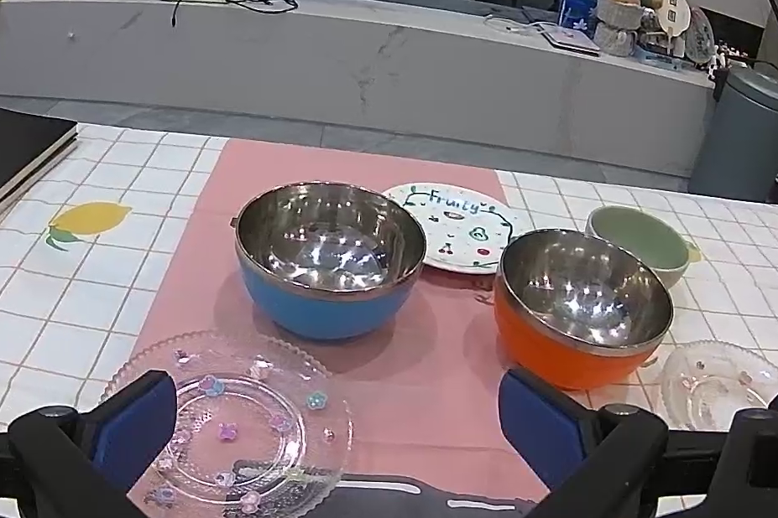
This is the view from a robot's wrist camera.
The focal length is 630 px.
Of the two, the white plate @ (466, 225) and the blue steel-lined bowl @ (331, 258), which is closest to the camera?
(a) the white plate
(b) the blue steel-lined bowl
(b)
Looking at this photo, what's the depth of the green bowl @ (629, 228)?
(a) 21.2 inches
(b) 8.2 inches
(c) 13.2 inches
(a)
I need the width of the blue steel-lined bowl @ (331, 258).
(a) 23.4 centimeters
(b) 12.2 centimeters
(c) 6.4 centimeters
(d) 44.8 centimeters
(b)
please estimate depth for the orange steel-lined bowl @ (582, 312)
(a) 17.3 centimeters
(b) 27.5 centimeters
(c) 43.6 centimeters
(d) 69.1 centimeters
(c)
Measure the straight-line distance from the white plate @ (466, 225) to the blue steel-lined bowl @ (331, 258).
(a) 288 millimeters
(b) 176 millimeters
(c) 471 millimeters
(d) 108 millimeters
(b)
